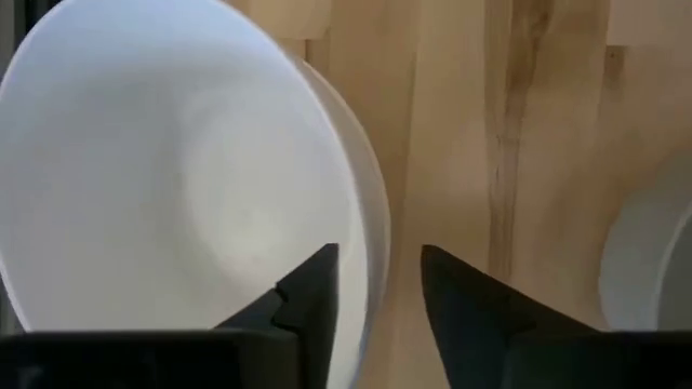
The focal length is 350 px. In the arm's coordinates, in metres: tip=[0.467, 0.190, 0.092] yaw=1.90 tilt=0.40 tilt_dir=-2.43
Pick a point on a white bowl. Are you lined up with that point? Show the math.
White bowl: pixel (188, 162)
Spot straight below the gripper: (391, 237)
Error right in the picture ≈ -0.100 m
Error up in the picture ≈ 0.038 m
Picture right, in the arm's axes = (cos(yaw), sin(yaw)) = (cos(1.90), sin(1.90)) = (-0.323, 0.946)
Picture up, in the arm's axes = (-sin(yaw), cos(yaw)) = (-0.946, -0.323)
Move = error right × picture right + error up × picture up = -0.100 × (-0.323, 0.946) + 0.038 × (-0.946, -0.323) = (-0.004, -0.107) m
Target = tip + move = (0.467, 0.190) + (-0.004, -0.107) = (0.463, 0.083) m
Length of the move = √((-0.004)² + (-0.107)²) = 0.107 m
Lined up (within 0.02 m)? 0.107 ≥ 0.02, so no
